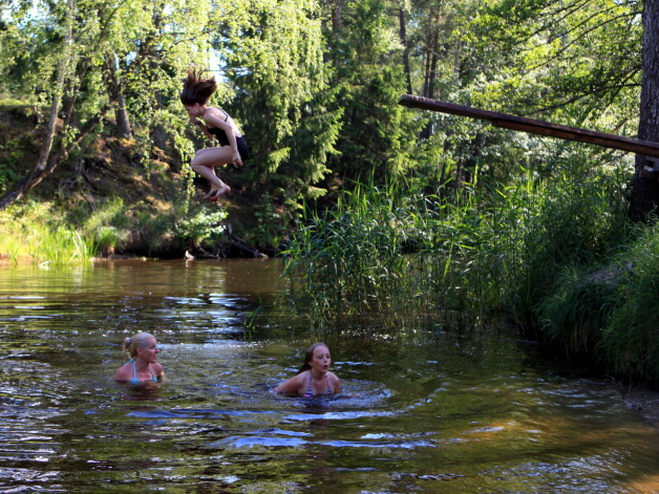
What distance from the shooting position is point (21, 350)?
36.2ft

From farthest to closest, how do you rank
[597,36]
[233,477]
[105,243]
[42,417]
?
[105,243] → [597,36] → [42,417] → [233,477]

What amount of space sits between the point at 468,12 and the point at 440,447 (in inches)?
1438

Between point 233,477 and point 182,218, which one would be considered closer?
point 233,477

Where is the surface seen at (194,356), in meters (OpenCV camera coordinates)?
(-1.86, 1.50, 11.02)

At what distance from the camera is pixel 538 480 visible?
5807 millimetres

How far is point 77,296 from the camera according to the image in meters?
17.2

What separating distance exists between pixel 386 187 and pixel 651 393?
18.7ft

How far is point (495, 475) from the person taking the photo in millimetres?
5903

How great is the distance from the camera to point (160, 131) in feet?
118

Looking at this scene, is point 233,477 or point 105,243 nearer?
point 233,477

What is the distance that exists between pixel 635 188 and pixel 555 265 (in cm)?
173

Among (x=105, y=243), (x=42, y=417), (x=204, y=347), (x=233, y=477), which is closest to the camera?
(x=233, y=477)

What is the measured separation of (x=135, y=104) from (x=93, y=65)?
1.53 meters

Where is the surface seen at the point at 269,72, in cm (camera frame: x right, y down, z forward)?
(-192, -554, 2546)

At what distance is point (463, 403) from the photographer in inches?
330

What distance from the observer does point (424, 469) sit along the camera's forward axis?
6.03 metres

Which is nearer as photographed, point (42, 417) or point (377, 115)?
point (42, 417)

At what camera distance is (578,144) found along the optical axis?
17.1 m

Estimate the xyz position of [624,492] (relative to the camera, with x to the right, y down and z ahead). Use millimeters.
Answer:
(2057, 1710, 5592)

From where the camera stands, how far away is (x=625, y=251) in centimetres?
1063

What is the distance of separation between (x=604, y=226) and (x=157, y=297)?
9.78 m

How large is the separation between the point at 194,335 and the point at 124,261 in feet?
50.2
